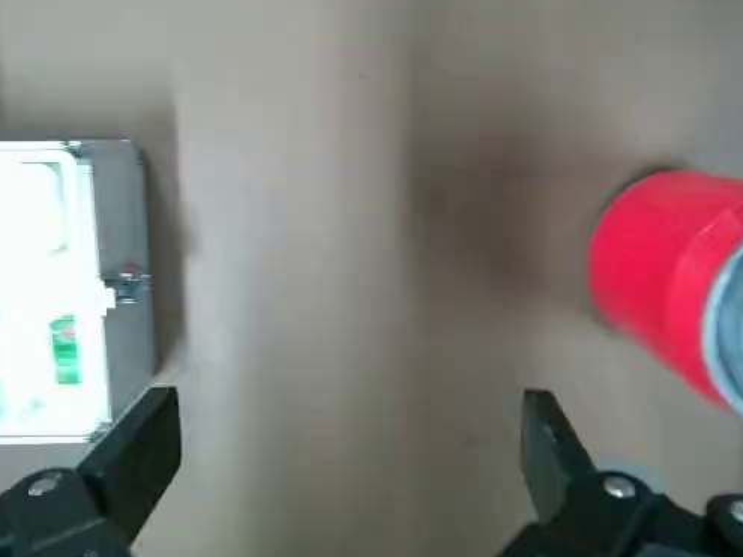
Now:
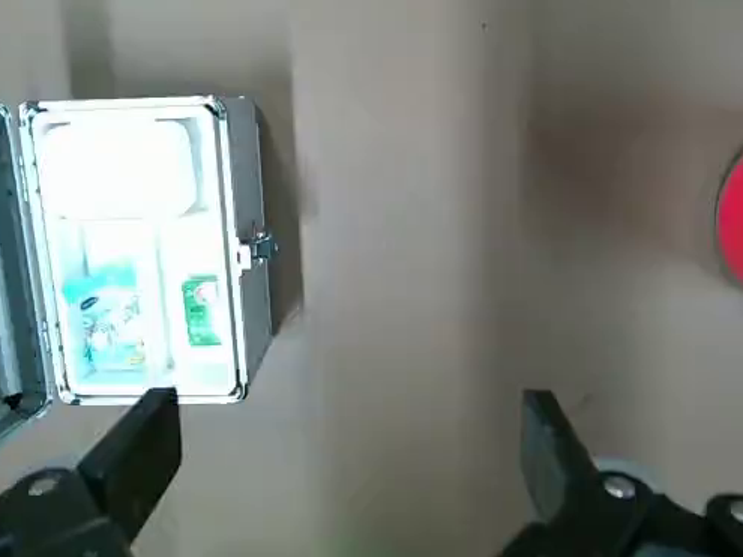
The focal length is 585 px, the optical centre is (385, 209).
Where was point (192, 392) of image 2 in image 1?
[54, 432]
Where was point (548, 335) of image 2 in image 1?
[429, 376]
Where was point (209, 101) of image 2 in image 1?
[73, 145]
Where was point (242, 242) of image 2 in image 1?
[107, 282]
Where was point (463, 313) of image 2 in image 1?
[344, 353]
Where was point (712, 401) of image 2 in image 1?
[590, 443]
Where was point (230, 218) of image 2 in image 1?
[94, 258]
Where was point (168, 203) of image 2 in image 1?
[32, 243]
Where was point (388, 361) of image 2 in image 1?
[271, 401]
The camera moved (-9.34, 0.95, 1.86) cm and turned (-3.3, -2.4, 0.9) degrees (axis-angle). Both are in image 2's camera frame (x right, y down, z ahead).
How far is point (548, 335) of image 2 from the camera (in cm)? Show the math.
Same point in image 1: (429, 376)
Lens distortion: small
Without the rotation = (429, 376) rotated by (3.3, 2.4, -0.9) degrees = (455, 340)
Parallax in x = 455 - 548 = -93 px
Pixels from centre = 455 - 385 = 70 px
Depth = (focal length * move right - pixels from centre * move ahead) / parallax = (585 * (-9.34) - 70 * 1.86) / (-93) = (-5463.9 - 130.2) / (-93) = -5594.1 / (-93) = 60.2 cm
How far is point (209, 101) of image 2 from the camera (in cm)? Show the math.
Same point in image 1: (73, 145)
Lens distortion: small
Without the rotation = (73, 145) rotated by (3.3, 2.4, -0.9) degrees = (100, 117)
Parallax in x = 100 - 209 = -109 px
Pixels from centre = 100 - 385 = -285 px
Depth = (focal length * move right - pixels from centre * move ahead) / parallax = (585 * (-9.34) - (-285) * 1.86) / (-109) = (-5463.9 - (-530.1)) / (-109) = -4933.8 / (-109) = 45.3 cm
